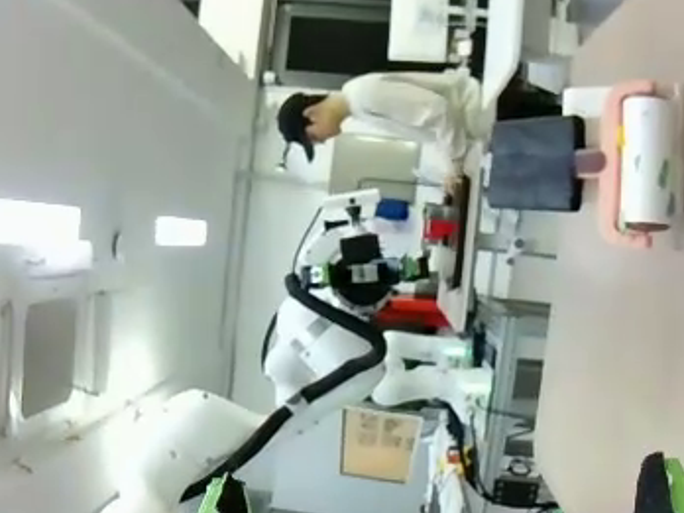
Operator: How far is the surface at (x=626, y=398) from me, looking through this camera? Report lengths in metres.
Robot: 0.63
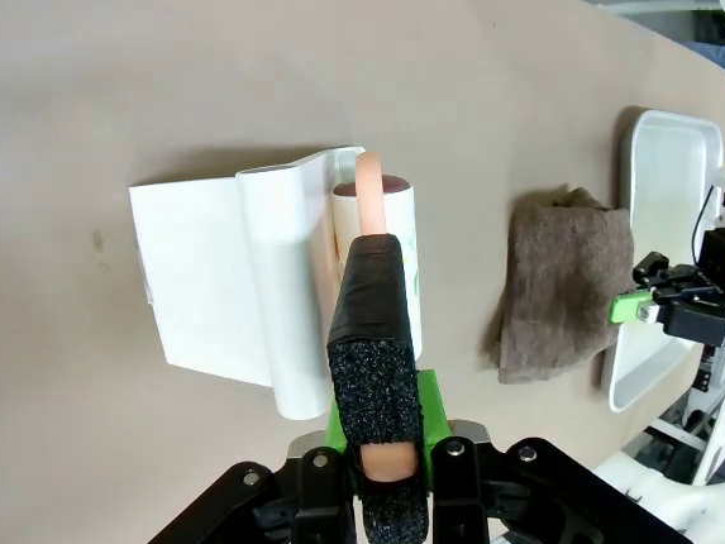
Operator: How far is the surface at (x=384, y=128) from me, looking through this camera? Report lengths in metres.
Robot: 0.29
